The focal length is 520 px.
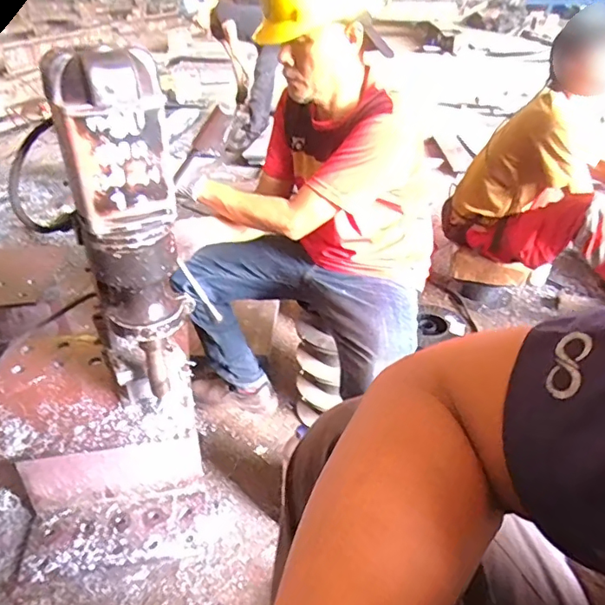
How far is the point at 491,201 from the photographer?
202.6 centimetres

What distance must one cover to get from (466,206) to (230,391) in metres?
1.17

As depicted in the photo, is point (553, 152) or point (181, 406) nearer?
point (181, 406)

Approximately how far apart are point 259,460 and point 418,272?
67.9 centimetres

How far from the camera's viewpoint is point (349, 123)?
3.770 feet

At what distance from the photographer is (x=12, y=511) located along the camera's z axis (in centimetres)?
131.4

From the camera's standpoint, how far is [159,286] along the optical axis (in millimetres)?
849

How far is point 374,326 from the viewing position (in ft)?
3.49

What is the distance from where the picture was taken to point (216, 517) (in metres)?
1.31

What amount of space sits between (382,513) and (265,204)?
940 millimetres

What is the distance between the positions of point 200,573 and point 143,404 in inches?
17.29

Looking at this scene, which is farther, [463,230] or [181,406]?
[463,230]

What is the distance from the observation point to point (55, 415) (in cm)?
104.6

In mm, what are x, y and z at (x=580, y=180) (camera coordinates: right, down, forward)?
(988, -433, 1877)

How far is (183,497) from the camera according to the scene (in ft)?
4.41

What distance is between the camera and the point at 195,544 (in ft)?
4.06

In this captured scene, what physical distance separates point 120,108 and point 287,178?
65.0 cm

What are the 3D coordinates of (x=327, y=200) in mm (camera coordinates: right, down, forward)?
(51, -210, 1082)

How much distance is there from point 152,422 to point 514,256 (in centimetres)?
154.9

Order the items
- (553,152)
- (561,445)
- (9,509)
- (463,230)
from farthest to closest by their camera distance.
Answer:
(463,230) > (553,152) > (9,509) > (561,445)

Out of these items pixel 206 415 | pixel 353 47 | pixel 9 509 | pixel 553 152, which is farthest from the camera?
pixel 553 152

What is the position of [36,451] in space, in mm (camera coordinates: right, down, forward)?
(-492, 275, 959)
